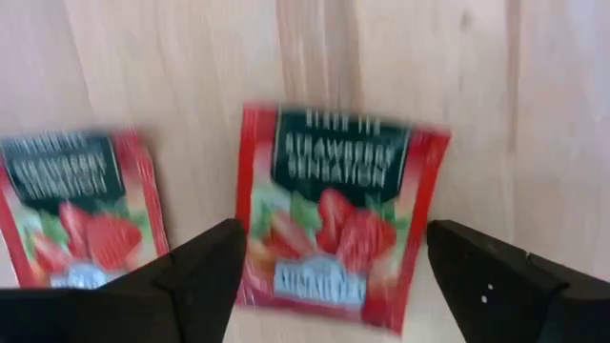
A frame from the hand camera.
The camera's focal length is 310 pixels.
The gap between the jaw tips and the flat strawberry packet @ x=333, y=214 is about 1.6 centimetres.
